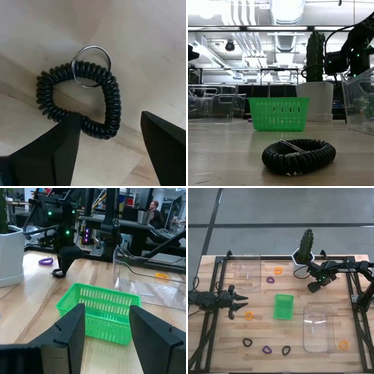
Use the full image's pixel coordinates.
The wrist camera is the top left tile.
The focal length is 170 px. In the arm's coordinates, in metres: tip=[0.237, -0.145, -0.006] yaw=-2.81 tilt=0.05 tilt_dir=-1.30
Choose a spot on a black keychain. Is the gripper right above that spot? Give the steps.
Black keychain: pixel (80, 100)
Spot straight below the gripper: (113, 119)
Gap right in the picture ≈ -0.023 m
Gap up in the picture ≈ 0.011 m
Picture right, in the arm's axes = (cos(yaw), sin(yaw)) = (cos(-2.81), sin(-2.81)) = (-0.946, -0.326)
Picture up, in the arm's axes = (-sin(yaw), cos(yaw)) = (0.326, -0.946)
Move = gap right · picture right + gap up · picture up = -0.023 · (-0.946, -0.326) + 0.011 · (0.326, -0.946) = (0.025, -0.003) m
Target = tip + move = (0.237, -0.145) + (0.025, -0.003) = (0.262, -0.148) m
Distance to move = √(0.025² + (-0.003)²) = 0.025 m
Lined up (within 0.02 m)? 0.025 ≥ 0.02, so no
